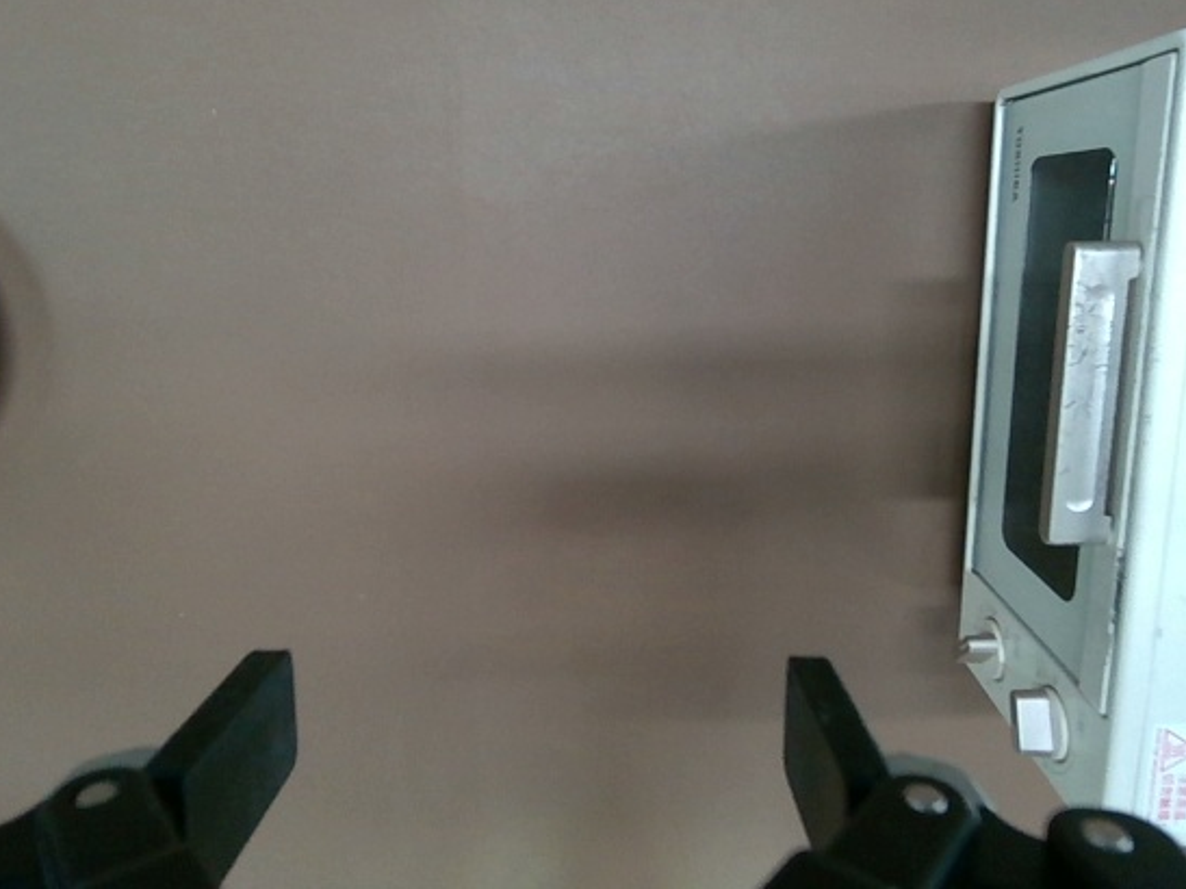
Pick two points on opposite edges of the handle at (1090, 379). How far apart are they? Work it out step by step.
Physical size ≈ 13.5 cm
Edges: (1074, 543), (1104, 243)
Apparent size = sqrt((1104 - 1074)^2 + (543 - 243)^2) = 301 px
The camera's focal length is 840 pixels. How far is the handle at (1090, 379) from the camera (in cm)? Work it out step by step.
Distance from the camera = focal length * physical size / apparent size = 840 * 13.5 / 301 = 37.7 cm
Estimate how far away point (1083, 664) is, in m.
0.398
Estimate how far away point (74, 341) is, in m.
0.564
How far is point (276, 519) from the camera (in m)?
0.584
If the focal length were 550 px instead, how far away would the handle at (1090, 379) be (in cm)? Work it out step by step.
Distance from the camera = focal length * physical size / apparent size = 550 * 13.5 / 301 = 24.7 cm
